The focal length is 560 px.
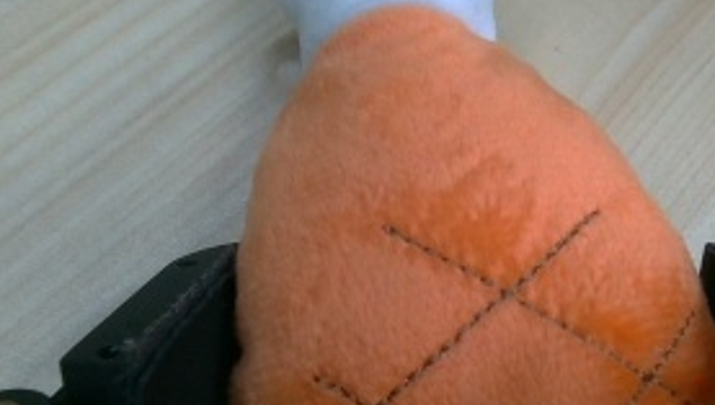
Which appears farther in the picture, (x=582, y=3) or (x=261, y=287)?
(x=582, y=3)

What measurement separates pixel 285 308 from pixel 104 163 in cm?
7.2

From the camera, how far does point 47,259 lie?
0.392ft

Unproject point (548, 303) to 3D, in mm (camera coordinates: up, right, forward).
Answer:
(-13, 24, 67)

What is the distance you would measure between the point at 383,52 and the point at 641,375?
0.055m

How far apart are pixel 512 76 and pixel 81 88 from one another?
0.316ft

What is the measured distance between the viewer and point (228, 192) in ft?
0.408

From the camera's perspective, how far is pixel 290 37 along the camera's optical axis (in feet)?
0.444

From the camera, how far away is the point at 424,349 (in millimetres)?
66

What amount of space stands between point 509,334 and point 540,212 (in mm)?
16

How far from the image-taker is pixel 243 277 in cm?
8.1

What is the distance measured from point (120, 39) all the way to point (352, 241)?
0.091 m

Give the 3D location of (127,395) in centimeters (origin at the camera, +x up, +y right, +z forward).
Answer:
(-2.1, -2.5, 6.3)

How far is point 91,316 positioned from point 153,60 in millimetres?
57

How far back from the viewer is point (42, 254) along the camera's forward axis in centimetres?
12.0

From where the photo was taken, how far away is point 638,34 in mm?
139

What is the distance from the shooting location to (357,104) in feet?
0.258

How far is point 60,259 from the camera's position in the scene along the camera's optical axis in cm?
11.9

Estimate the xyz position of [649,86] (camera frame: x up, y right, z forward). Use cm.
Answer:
(2.9, 7.3, 13.5)

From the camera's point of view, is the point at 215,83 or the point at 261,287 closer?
the point at 261,287

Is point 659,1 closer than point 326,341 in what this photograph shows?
No
